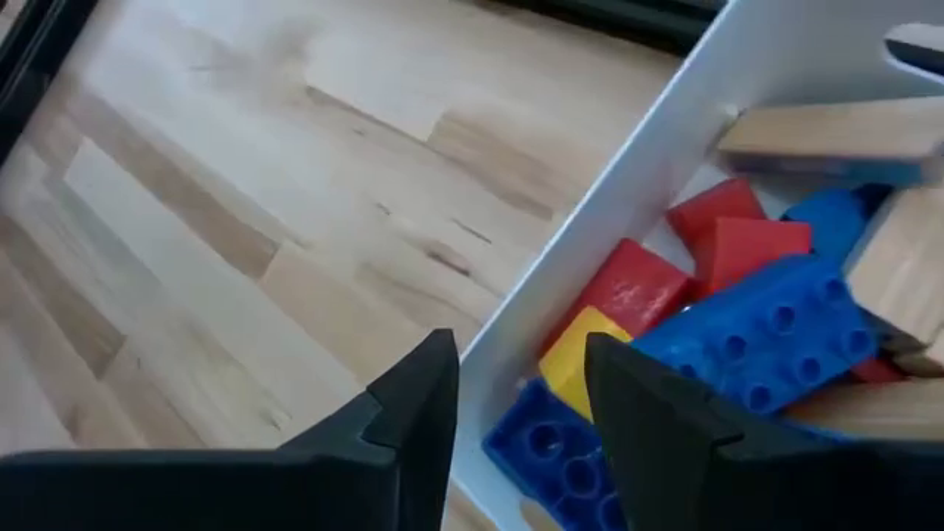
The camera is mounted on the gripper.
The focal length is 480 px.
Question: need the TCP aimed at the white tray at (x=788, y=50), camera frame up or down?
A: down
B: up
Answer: B

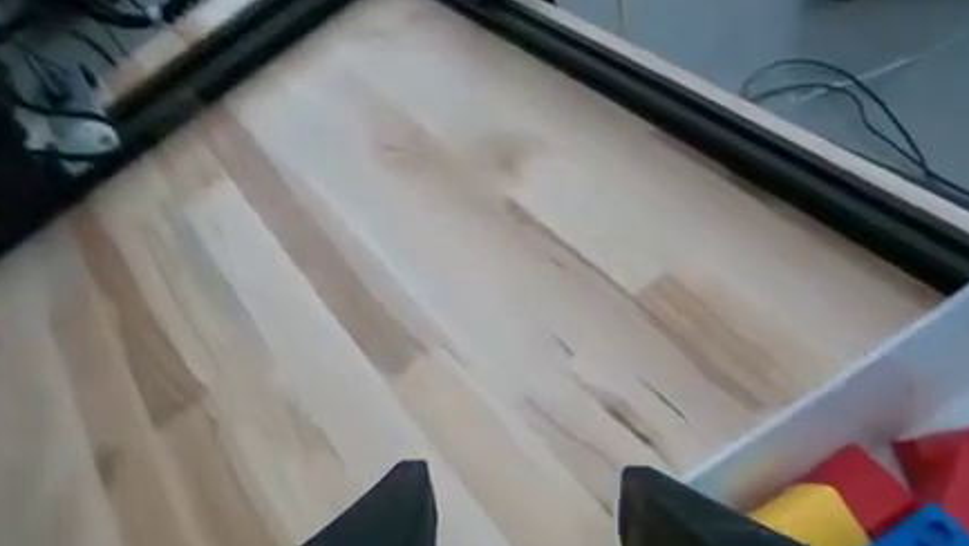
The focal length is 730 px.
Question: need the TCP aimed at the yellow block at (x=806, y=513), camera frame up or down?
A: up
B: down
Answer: B

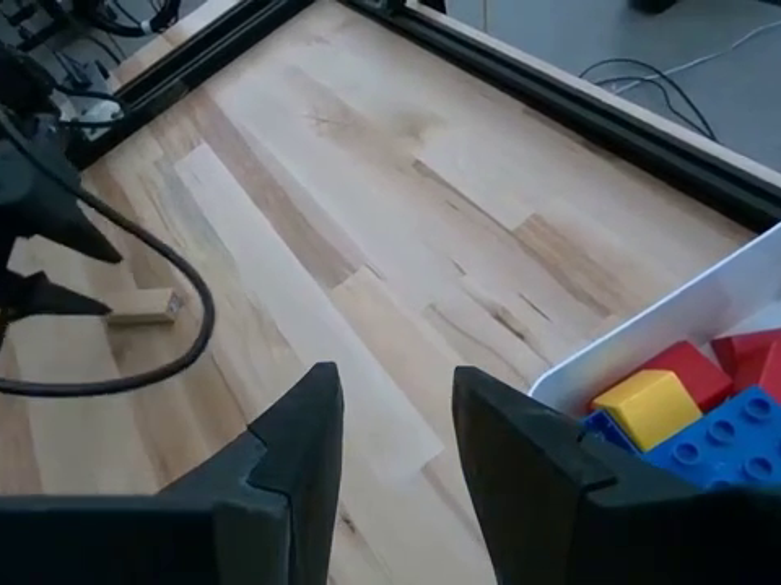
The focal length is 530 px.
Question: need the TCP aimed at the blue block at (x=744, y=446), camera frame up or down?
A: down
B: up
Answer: A

